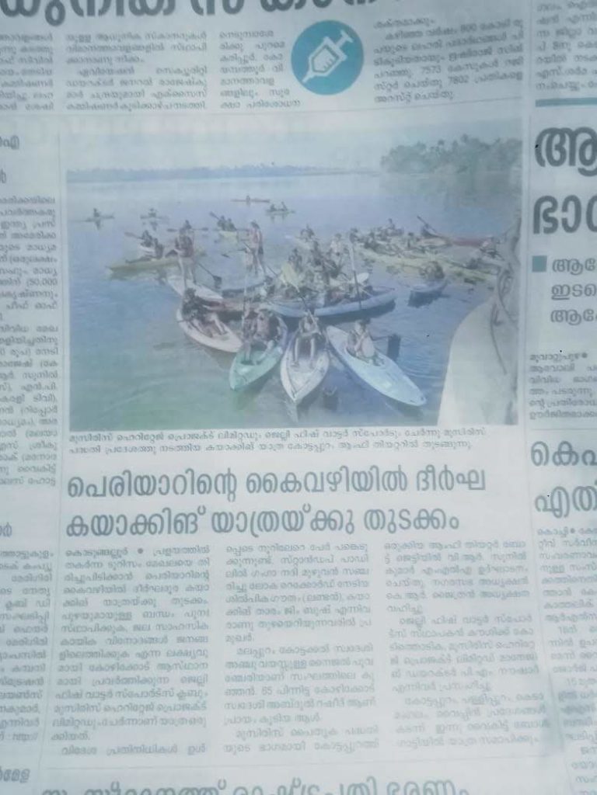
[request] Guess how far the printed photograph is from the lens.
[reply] 37.5 cm.
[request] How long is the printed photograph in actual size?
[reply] 12.4 cm.
